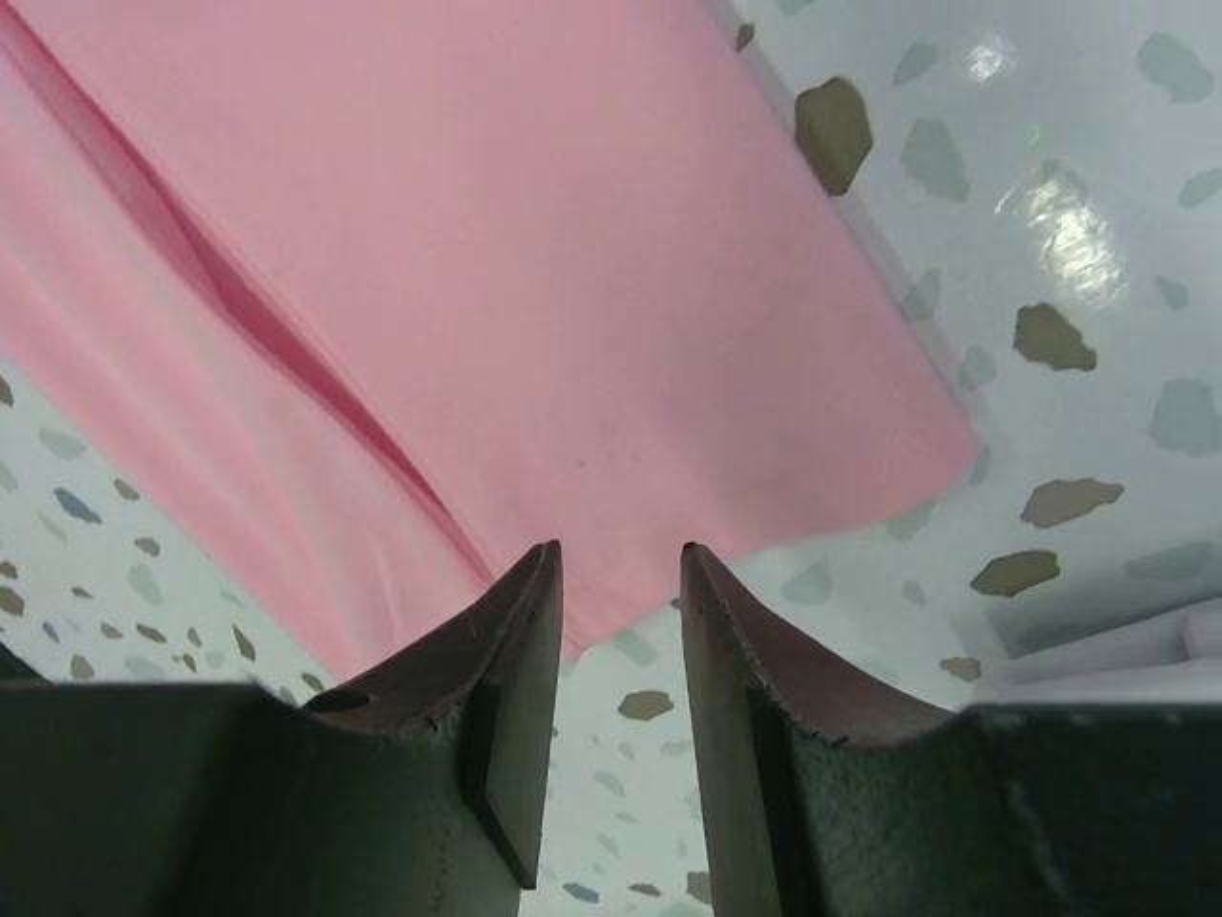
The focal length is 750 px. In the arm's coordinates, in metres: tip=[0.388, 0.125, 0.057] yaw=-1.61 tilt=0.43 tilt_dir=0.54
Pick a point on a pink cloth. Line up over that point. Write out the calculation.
Pink cloth: at (531, 237)
Spot straight below the gripper: (669, 444)
Error right in the image ≈ -0.033 m
Error up in the image ≈ 0.050 m
Image right, in the arm's axes = (cos(yaw), sin(yaw)) = (cos(-1.61), sin(-1.61)) = (-0.039, -0.999)
Image up, in the arm's axes = (-sin(yaw), cos(yaw)) = (0.999, -0.039)
Move = error right × image right + error up × image up = -0.033 × (-0.039, -0.999) + 0.050 × (0.999, -0.039) = (0.051, 0.031) m
Target = tip + move = (0.388, 0.125) + (0.051, 0.031) = (0.439, 0.156) m
Distance to move = √(0.051² + 0.031²) = 0.060 m
Lined up already (within 0.02 m)? 0.060 ≥ 0.02, so no
